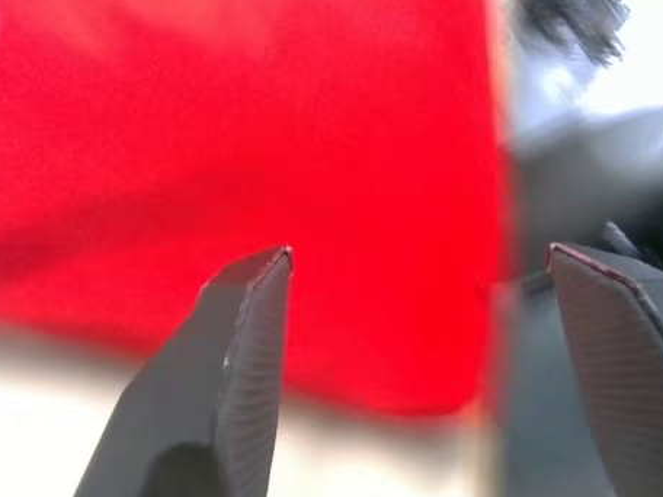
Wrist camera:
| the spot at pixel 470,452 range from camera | 139 mm. |
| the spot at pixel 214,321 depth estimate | 70 mm. |
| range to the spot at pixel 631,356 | 69 mm. |
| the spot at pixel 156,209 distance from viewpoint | 138 mm. |
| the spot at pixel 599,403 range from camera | 80 mm. |
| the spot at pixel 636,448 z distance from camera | 70 mm. |
